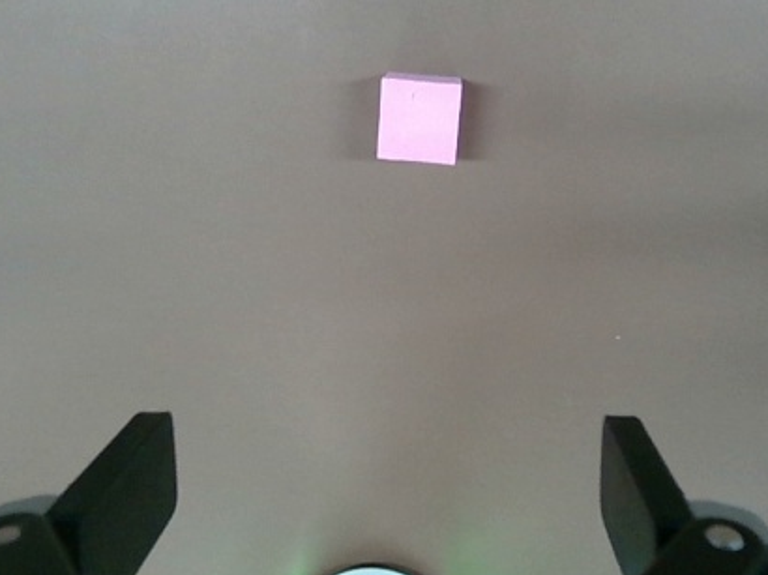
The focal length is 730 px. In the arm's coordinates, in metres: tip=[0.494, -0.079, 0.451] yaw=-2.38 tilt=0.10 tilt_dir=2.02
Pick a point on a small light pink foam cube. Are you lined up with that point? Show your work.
Small light pink foam cube: pixel (420, 105)
Spot straight below the gripper: (438, 156)
Offset right in the picture: about -0.011 m
Offset up in the picture: about 0.048 m
Picture right, in the arm's axes = (cos(yaw), sin(yaw)) = (cos(-2.38), sin(-2.38)) = (-0.724, -0.690)
Picture up, in the arm's axes = (-sin(yaw), cos(yaw)) = (0.690, -0.724)
Move = offset right * picture right + offset up * picture up = -0.011 * (-0.724, -0.690) + 0.048 * (0.690, -0.724) = (0.041, -0.027) m
New position = tip + move = (0.494, -0.079) + (0.041, -0.027) = (0.535, -0.106) m
Distance to move = sqrt(0.041^2 + (-0.027)^2) = 0.049 m
Lined up (within 0.02 m)? 0.049 >= 0.02, so no
